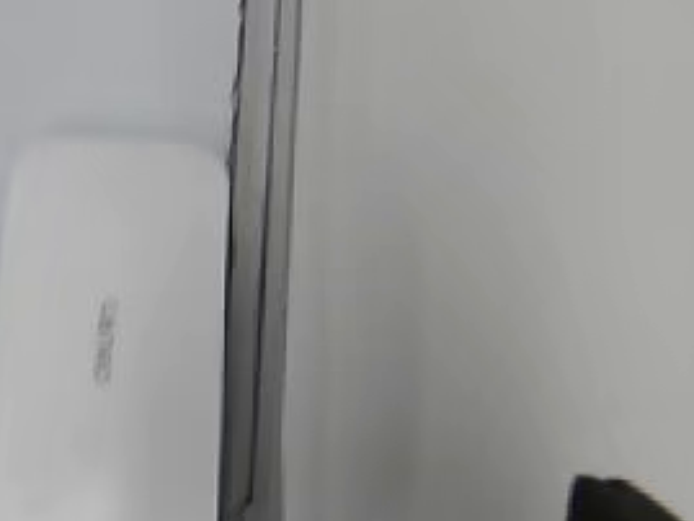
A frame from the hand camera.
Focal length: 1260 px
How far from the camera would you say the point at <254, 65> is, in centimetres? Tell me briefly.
I'd estimate 38.8cm.
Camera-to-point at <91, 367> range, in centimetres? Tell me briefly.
Looks like 32.5cm.
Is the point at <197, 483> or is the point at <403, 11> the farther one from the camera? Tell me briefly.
I'd go with the point at <403, 11>.
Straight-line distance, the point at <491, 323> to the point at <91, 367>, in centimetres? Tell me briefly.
They're about 12.0cm apart.
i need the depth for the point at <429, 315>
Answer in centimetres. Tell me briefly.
It's 37.4cm away.
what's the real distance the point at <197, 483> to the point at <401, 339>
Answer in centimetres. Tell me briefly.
About 8.2cm.
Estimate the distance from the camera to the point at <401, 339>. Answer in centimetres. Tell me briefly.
37.0cm, roughly.
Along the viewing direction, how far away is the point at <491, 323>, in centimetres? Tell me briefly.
I'd say 37.5cm.
